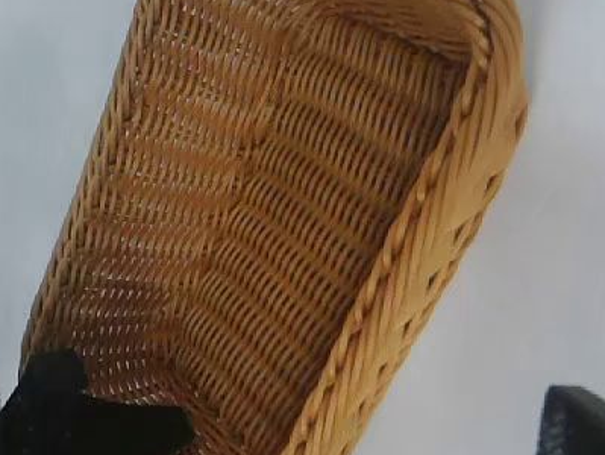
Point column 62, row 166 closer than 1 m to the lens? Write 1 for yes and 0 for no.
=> 1
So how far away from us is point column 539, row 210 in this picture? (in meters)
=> approx. 0.304 m
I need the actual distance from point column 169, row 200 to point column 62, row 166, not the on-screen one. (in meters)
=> approx. 0.161 m
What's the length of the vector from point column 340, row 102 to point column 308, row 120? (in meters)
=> approx. 0.020 m
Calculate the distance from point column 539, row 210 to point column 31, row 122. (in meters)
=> approx. 0.377 m
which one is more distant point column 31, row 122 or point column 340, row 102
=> point column 31, row 122
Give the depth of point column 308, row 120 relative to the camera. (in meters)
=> approx. 0.375 m
